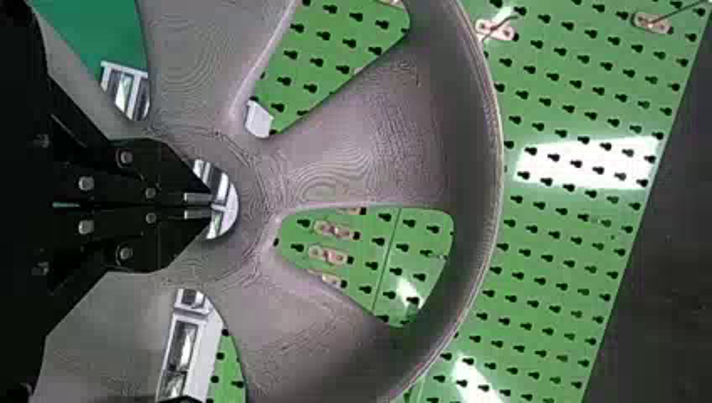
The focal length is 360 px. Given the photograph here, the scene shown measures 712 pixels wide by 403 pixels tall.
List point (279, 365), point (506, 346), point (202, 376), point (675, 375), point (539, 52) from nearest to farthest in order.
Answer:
1. point (279, 365)
2. point (202, 376)
3. point (539, 52)
4. point (506, 346)
5. point (675, 375)

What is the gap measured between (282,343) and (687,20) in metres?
0.973

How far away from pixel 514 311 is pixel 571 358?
0.169 metres

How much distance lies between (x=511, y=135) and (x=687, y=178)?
459 mm

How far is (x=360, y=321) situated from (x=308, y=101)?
1.871 ft

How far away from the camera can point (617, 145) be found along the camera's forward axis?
72.4 cm

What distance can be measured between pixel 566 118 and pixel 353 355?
2.380ft

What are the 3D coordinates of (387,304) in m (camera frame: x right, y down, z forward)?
(0.064, 0.201, 0.724)

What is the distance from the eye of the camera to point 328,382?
17.0 centimetres

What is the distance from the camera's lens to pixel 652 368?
0.853 metres

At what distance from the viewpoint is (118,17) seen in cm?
52.0

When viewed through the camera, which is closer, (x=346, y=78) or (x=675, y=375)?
(x=346, y=78)

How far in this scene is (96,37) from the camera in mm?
489

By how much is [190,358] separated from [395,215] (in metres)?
0.423

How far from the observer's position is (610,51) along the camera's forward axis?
0.704 metres

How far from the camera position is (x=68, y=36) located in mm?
443

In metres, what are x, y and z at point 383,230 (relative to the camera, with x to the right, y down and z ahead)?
(0.056, 0.053, 0.709)

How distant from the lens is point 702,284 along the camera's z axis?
838 millimetres

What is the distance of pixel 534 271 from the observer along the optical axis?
737 millimetres

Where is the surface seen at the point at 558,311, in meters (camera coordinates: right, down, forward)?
(0.427, 0.226, 0.755)

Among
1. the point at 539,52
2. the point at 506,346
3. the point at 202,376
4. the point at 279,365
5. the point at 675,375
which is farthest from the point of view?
the point at 675,375

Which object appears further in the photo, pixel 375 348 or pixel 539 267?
pixel 539 267

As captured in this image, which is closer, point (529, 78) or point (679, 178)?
point (529, 78)
